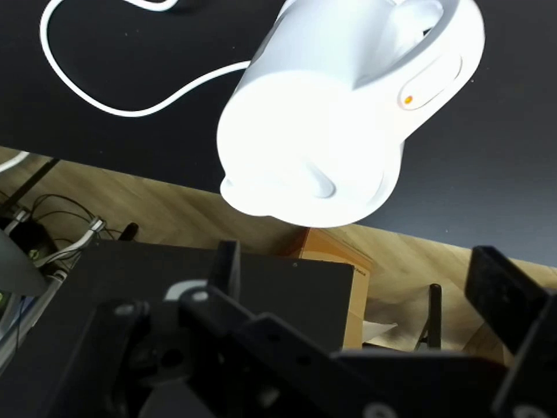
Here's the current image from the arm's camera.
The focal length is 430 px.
Query: whats closer to the camera pixel x=174, y=369 or the switch at x=433, y=81
Result: pixel x=174, y=369
Query: Say the depth of pixel x=177, y=396. I need it in cm.
Result: 69.6 cm
Query: Of pixel x=554, y=59 and pixel x=117, y=309, which is a longer way from the camera?
Result: pixel x=554, y=59
